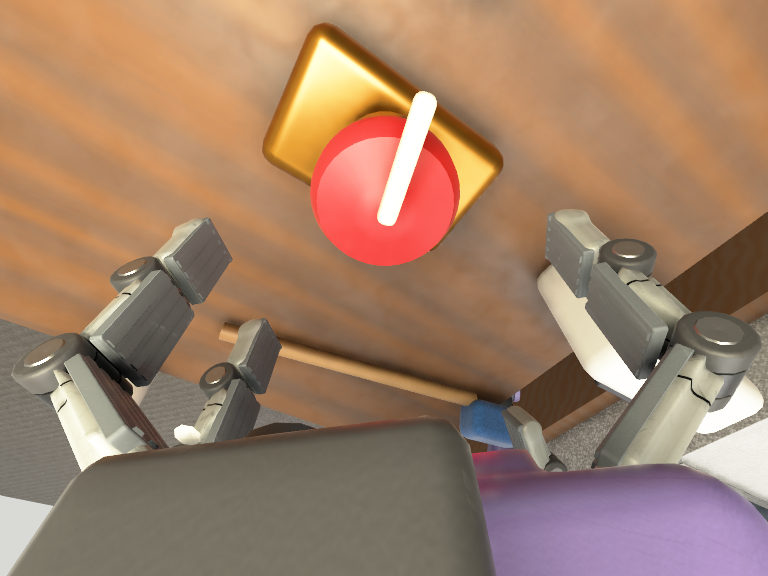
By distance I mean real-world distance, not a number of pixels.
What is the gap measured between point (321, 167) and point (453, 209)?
60 mm

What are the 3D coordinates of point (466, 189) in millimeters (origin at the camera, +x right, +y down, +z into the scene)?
(50, -60, 217)

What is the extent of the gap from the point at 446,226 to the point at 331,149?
2.35 inches

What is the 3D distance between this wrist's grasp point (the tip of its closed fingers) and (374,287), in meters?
0.15

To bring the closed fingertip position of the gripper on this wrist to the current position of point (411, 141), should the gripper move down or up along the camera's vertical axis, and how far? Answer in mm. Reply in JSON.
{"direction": "up", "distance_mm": 40}

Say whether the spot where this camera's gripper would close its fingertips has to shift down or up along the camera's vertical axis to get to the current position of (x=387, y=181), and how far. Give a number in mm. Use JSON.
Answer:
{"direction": "up", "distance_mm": 31}

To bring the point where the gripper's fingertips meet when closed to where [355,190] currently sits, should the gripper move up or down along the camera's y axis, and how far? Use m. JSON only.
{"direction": "up", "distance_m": 0.029}

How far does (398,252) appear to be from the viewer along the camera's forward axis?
0.17 meters

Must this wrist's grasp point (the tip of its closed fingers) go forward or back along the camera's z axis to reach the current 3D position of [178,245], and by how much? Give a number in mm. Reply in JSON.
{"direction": "back", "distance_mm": 31}

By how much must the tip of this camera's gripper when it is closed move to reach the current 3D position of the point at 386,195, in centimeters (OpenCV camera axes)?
(-0.2, -2.5, -1.6)

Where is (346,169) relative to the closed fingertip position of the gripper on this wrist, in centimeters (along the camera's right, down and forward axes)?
(-1.8, -3.7, -1.0)

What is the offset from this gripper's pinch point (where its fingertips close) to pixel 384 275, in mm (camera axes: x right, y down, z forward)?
(-2, 0, 139)

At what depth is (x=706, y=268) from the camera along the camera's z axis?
1.06m

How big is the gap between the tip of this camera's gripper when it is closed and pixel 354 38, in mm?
135

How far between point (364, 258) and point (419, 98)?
0.07 meters

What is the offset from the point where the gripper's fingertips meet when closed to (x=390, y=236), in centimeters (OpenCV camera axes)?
(0.0, -1.2, 0.1)

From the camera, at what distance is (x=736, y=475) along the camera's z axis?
1.05m

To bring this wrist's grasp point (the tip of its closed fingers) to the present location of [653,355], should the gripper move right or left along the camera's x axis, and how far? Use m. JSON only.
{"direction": "right", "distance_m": 0.067}

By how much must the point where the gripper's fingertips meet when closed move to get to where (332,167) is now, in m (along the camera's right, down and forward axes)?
(-0.024, -0.038, -0.008)

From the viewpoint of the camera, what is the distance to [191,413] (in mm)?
1736
